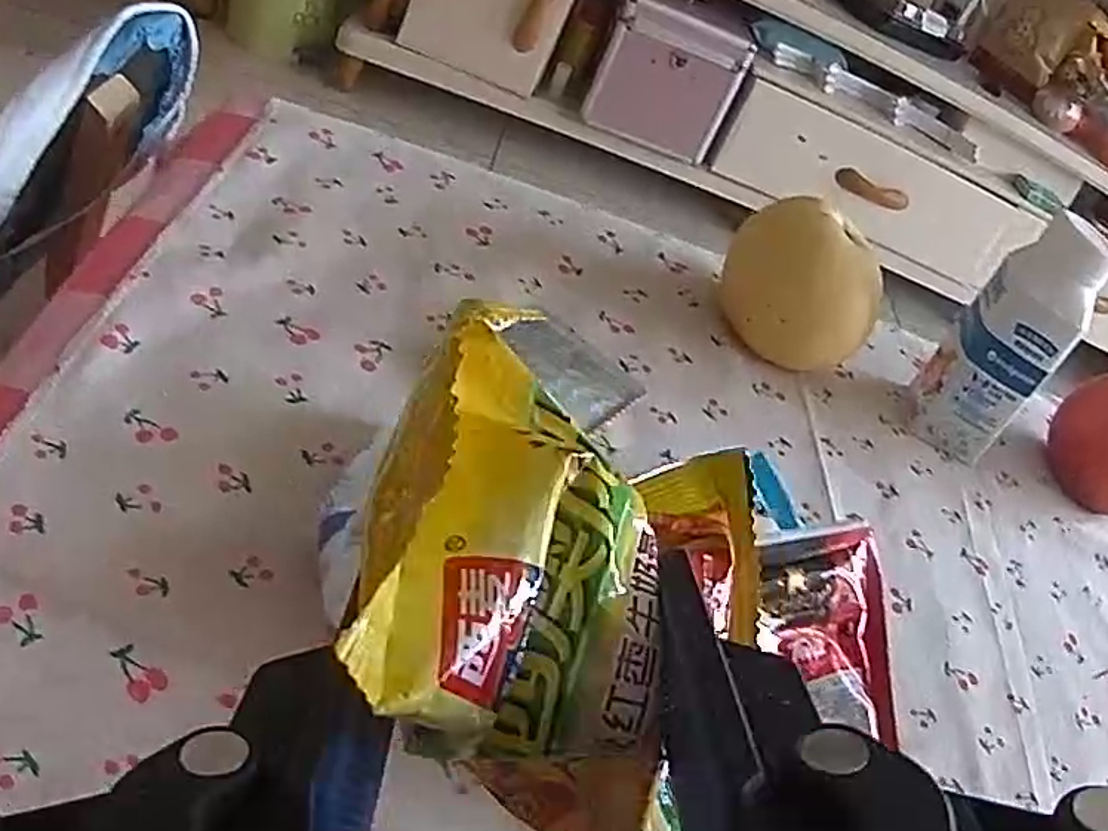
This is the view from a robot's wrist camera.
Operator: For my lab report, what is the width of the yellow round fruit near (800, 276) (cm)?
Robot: 8.1 cm
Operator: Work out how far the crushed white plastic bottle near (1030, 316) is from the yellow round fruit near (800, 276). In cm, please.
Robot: 11.7 cm
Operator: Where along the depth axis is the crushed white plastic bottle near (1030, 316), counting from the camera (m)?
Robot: 0.386 m
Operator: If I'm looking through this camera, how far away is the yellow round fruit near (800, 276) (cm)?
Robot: 40.2 cm
